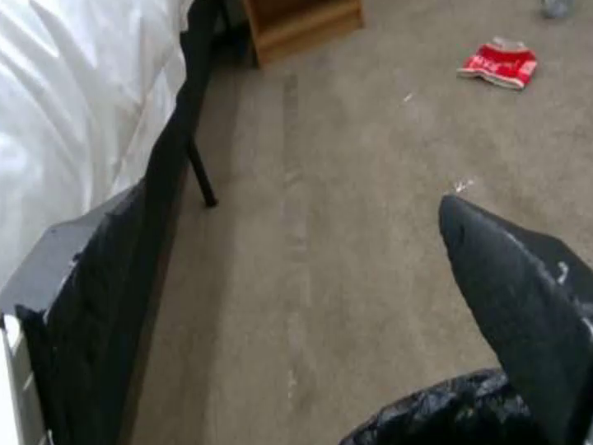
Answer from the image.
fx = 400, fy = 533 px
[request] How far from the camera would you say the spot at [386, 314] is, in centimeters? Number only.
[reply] 68.9
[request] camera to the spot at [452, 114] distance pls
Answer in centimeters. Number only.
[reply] 98.7
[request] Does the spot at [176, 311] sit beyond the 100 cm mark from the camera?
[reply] no
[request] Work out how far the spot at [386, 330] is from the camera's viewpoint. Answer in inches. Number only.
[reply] 26.3
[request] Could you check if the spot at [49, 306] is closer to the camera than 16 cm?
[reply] yes
